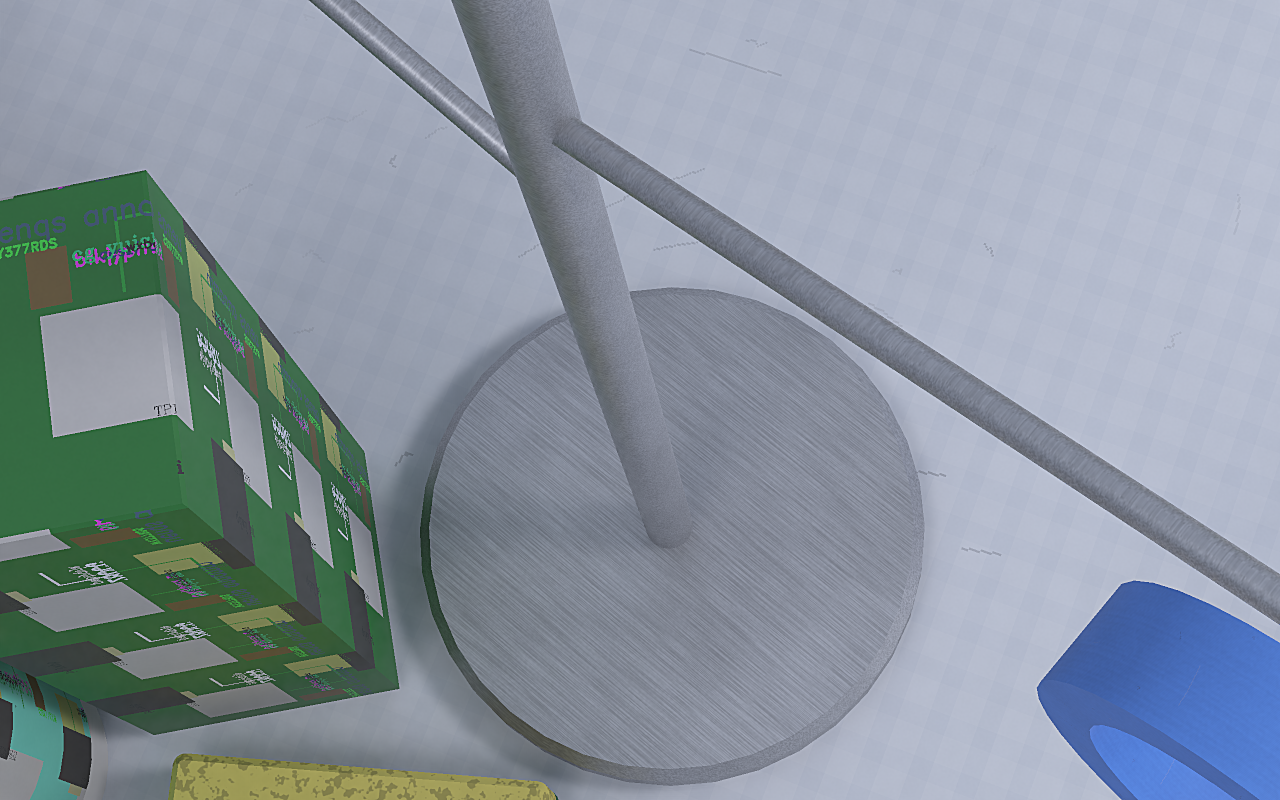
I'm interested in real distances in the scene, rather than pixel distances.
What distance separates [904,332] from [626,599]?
0.315 metres

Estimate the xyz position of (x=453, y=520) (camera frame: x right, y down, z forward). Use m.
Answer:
(-0.050, 0.032, 0.640)

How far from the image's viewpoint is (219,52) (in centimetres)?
69.7

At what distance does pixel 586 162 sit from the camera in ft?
1.158

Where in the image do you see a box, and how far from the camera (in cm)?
(170, 479), 43.6 cm

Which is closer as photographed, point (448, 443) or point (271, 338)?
point (271, 338)

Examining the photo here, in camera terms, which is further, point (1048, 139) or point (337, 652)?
point (1048, 139)

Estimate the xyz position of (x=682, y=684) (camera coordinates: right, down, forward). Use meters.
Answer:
(0.011, 0.074, 0.623)

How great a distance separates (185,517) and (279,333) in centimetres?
23.6

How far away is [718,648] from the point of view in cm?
62.5

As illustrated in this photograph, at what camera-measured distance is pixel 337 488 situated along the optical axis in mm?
603

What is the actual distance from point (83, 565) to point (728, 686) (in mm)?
211

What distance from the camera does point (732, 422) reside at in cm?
64.1

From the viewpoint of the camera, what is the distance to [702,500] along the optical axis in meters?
0.635

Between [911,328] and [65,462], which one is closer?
[65,462]

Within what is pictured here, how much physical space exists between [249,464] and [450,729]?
16.2cm

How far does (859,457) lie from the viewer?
635mm

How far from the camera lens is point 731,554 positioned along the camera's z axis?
631 mm
